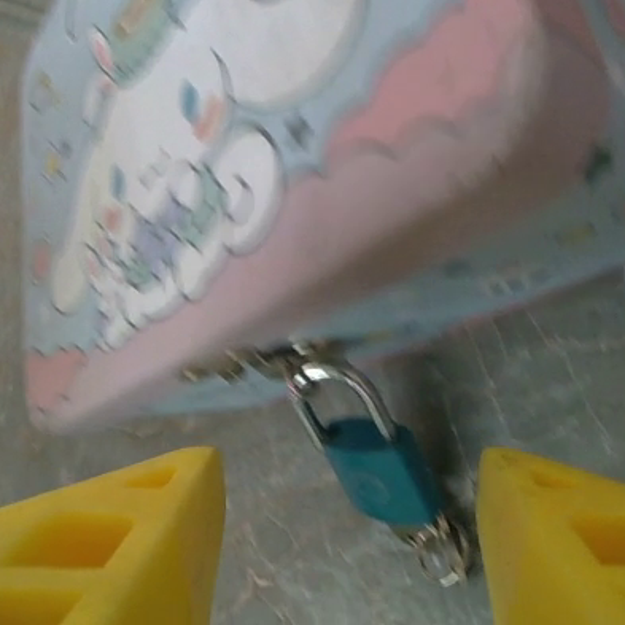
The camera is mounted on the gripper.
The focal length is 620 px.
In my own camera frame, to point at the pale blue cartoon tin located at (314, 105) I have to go up.
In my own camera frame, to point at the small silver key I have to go down.
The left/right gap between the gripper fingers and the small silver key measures 0.022 m to the right.
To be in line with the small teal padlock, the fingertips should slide 0.006 m to the right.
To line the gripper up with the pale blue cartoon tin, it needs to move 0.006 m to the left.
